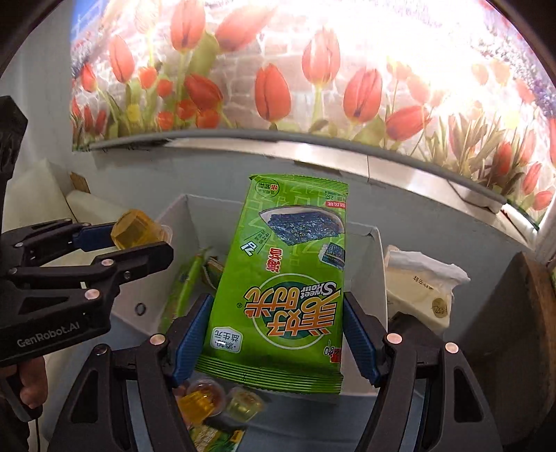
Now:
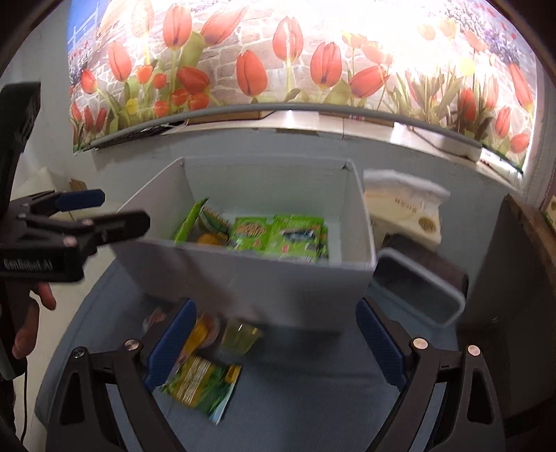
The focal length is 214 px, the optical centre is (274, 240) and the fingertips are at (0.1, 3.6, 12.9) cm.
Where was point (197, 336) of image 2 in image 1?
[205, 409]
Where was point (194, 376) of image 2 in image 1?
[203, 439]
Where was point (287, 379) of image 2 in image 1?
[285, 442]
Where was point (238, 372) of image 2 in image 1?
[242, 435]
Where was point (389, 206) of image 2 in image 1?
[406, 284]
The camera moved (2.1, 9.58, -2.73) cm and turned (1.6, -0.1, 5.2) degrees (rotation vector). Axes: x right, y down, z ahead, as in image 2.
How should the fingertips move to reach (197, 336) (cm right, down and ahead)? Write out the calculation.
Same point in image 1: (205, 409)
Lens distortion: too large to triangulate
Estimated depth ≈ 18.4 cm
Right of the camera ≈ -7.5 cm
Down from the camera ≈ 9.3 cm
Offset = (right, down, depth) − fingertips = (-7.5, 9.3, 18.4) − (0.1, 3.6, 12.9) = (-7.6, 5.7, 5.5) cm
Between the fingers? no
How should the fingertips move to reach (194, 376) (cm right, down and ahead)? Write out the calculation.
Same point in image 1: (203, 439)
Lens distortion: too large to triangulate
Estimated depth ≈ 17.1 cm
Right of the camera ≈ -8.0 cm
Down from the camera ≈ 13.5 cm
Offset = (right, down, depth) − fingertips = (-8.0, 13.5, 17.1) − (0.1, 3.6, 12.9) = (-8.1, 9.9, 4.2) cm
Between the fingers? no
